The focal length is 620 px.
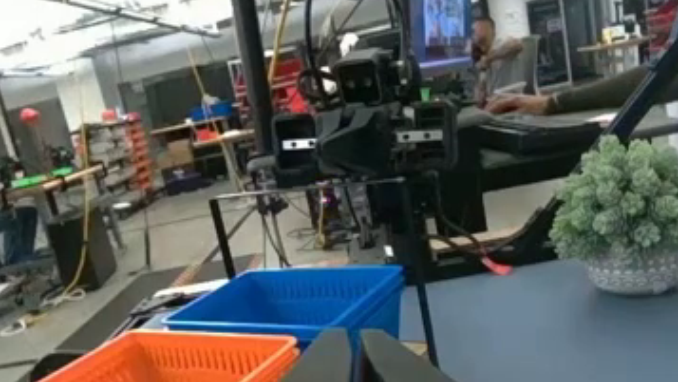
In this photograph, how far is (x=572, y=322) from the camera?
23.84 inches

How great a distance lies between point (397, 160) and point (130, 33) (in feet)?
15.306

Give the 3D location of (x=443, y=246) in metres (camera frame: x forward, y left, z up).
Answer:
(0.910, -0.151, -0.082)

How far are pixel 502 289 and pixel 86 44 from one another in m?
4.735

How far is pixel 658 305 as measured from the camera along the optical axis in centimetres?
60.9

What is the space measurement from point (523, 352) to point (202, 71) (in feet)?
15.260

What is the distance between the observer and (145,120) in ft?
15.767

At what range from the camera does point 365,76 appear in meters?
0.597

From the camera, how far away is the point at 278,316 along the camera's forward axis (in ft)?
2.077

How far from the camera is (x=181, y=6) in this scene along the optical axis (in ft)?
15.624

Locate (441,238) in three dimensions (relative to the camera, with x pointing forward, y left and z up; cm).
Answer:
(87.6, -14.3, -6.8)

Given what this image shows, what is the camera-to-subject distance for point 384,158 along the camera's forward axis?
57.8 cm

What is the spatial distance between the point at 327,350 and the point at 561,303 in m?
0.617

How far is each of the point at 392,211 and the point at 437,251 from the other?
155 millimetres

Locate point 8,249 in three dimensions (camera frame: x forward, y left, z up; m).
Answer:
(4.004, 2.249, -0.396)

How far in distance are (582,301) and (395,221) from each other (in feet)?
0.764

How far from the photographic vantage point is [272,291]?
2.081ft

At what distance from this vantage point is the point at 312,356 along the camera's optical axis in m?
0.089
